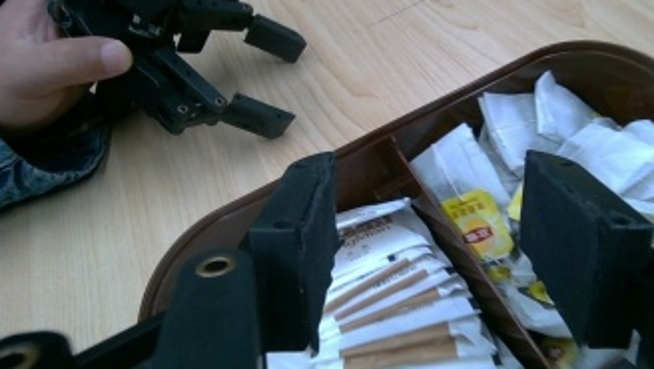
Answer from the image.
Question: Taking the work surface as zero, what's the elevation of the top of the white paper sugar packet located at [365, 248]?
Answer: 3.8 cm

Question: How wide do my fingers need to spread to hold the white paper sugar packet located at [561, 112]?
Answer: 2.8 cm

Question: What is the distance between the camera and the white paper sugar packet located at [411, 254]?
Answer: 19.1 cm

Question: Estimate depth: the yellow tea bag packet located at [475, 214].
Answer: 19.9 cm

